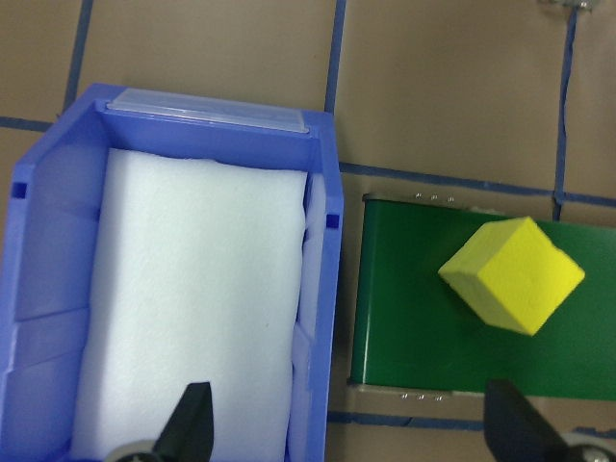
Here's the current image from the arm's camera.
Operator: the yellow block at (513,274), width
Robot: 3.2 inches.
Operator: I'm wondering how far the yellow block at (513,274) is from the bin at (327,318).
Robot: 5.3 inches.
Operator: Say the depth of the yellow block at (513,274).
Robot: 12.1 inches.
